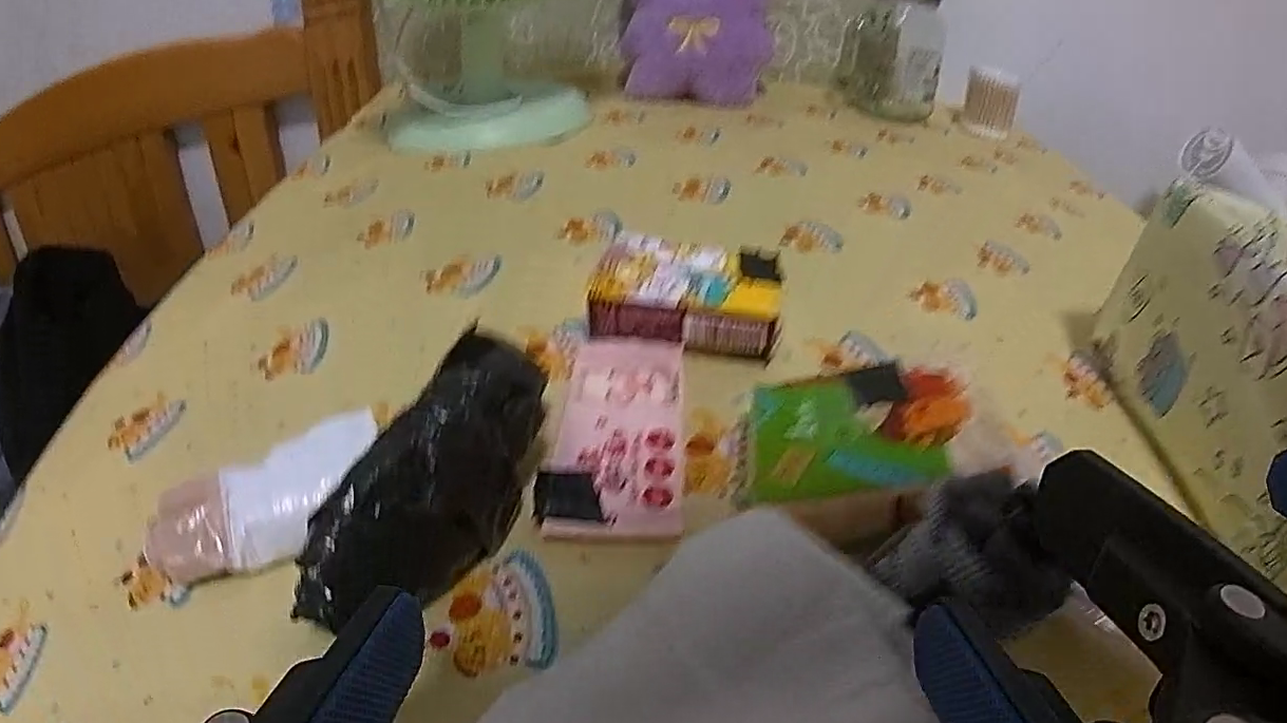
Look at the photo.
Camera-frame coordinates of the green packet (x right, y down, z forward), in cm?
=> [6.0, 0.3, 17.4]
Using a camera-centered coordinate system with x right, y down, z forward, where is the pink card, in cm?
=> [-1.5, 1.9, 19.1]
